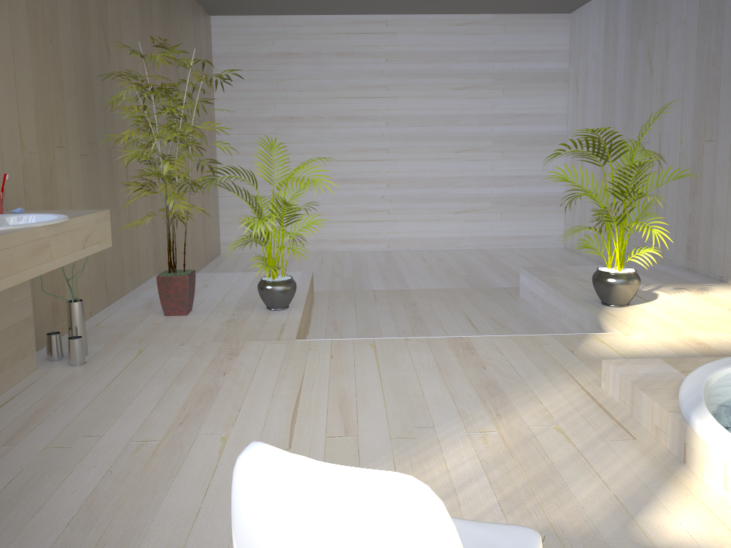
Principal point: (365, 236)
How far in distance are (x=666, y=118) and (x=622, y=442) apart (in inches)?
170

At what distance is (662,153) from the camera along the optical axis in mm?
5801

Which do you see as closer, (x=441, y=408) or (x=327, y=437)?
(x=327, y=437)

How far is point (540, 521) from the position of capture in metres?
1.76

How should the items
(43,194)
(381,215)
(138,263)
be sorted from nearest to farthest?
(43,194), (138,263), (381,215)

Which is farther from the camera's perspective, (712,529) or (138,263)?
(138,263)

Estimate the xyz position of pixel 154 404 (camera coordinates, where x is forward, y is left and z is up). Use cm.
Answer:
(262, 88, -70)

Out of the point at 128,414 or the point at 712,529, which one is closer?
the point at 712,529

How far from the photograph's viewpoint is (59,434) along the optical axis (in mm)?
2352

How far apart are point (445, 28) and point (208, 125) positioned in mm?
3220

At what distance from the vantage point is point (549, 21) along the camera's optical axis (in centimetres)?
807

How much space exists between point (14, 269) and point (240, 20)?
6484mm

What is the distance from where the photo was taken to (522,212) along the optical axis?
8.39 metres

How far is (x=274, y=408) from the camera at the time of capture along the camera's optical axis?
256 cm

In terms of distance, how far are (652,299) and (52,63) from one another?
4077mm

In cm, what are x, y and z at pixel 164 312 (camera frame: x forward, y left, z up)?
(405, 129, -49)

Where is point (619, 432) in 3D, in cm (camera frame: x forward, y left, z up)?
(230, -93, -72)

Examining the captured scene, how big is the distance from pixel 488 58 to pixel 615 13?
1.76 m

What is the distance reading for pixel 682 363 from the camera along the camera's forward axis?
2665 mm

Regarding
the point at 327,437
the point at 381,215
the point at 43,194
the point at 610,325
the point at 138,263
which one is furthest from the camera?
the point at 381,215

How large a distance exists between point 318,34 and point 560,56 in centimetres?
311

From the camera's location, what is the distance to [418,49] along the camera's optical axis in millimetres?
8066

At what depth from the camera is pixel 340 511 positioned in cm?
70
